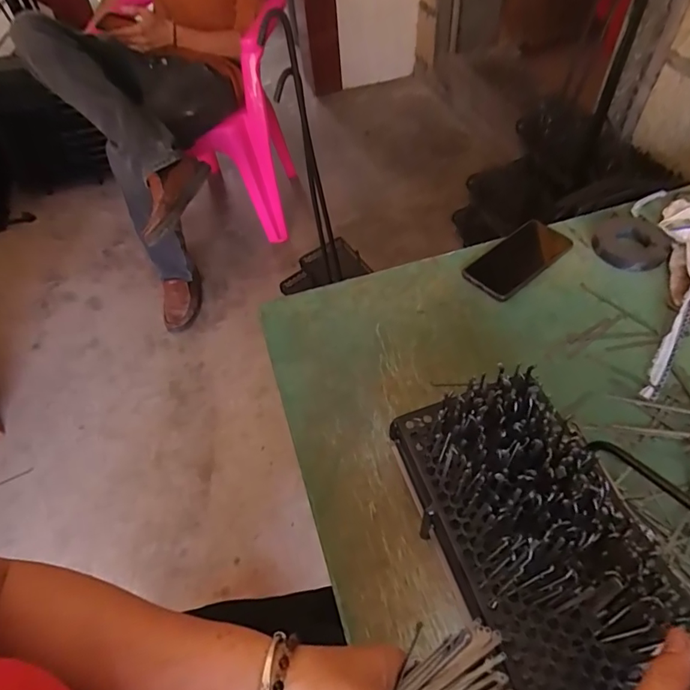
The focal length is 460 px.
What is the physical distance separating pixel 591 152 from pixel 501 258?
2.938 ft

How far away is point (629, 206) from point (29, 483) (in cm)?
147.8

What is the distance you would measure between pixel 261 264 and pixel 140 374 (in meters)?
0.536

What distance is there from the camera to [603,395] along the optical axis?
0.525 meters

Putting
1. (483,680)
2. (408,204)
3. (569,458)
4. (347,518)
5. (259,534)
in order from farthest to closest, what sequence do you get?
(408,204), (259,534), (347,518), (569,458), (483,680)

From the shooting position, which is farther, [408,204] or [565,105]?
[408,204]

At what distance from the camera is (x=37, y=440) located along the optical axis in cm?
127.1

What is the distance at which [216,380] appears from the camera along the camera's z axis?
1315mm

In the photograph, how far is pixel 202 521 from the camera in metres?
1.088

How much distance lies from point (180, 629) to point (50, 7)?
255.4cm

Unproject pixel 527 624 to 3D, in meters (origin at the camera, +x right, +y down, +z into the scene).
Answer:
(0.128, 0.197, 0.322)

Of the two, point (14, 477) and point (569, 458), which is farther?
point (14, 477)

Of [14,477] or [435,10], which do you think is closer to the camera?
[14,477]

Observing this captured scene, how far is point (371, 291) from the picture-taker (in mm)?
639

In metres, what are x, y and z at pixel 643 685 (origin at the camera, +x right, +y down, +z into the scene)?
(0.153, 0.174, 0.234)

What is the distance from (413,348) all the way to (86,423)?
1.094 metres

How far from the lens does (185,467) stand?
1.167 m

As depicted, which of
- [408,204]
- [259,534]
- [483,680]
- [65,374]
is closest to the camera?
[483,680]

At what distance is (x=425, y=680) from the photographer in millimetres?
295

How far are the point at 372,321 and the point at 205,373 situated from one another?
2.804 feet

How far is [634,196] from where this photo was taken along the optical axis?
73.0 cm

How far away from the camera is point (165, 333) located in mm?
1437

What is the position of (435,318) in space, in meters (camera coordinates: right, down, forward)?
(0.120, -0.036, 0.610)
